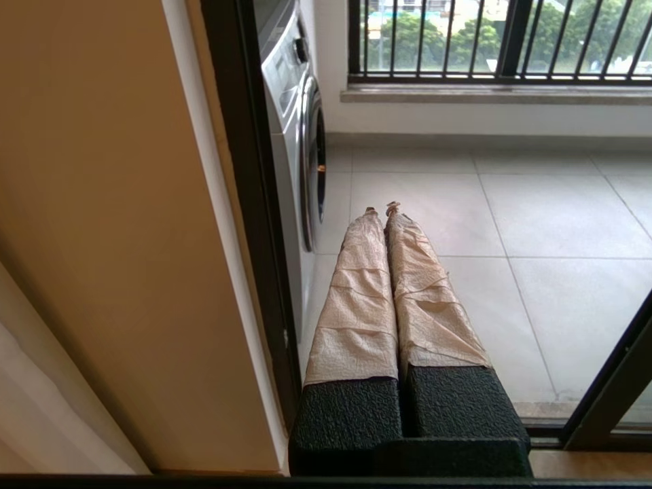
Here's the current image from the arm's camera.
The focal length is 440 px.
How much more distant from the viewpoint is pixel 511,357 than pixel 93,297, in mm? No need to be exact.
596
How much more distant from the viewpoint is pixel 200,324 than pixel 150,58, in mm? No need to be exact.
266
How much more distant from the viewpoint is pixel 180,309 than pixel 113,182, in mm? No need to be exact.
149
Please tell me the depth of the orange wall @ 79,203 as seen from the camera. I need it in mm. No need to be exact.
541
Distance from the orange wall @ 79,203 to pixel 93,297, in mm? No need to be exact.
178
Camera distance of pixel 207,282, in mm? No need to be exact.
621
